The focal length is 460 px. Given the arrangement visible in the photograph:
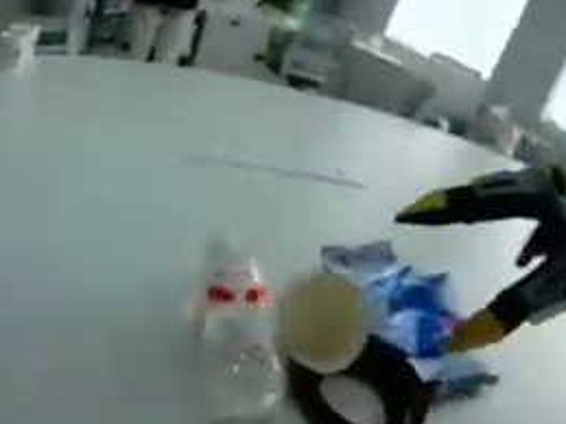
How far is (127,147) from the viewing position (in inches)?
25.58

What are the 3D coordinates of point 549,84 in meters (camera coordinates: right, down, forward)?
(1.711, -0.949, 2.661)

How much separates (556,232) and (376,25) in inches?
196.26

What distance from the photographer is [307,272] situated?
496 millimetres

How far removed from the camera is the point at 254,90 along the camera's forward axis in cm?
115.0

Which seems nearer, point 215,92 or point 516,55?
point 215,92

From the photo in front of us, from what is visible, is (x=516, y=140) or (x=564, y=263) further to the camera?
(x=516, y=140)

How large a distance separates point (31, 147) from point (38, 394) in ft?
1.379

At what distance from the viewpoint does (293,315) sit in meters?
0.327

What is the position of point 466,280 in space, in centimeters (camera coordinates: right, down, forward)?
(25.3, 8.8, 60.1)

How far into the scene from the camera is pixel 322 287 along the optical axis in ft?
1.075

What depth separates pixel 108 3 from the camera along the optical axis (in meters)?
2.835

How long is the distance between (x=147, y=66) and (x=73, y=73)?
219 millimetres

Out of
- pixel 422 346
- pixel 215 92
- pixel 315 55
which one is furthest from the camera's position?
pixel 315 55

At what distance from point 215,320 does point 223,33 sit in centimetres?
313.4

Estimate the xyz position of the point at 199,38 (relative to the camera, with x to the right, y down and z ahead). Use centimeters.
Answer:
(-58.5, -124.3, 308.6)

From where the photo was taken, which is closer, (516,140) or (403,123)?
(403,123)

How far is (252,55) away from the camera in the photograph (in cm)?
331.1

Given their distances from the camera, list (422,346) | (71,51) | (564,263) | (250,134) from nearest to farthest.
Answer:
(564,263), (422,346), (250,134), (71,51)

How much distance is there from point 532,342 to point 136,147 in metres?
0.606

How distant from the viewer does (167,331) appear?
1.186 feet

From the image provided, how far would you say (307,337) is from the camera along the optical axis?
32.9 cm

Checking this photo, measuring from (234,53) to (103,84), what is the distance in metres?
2.502
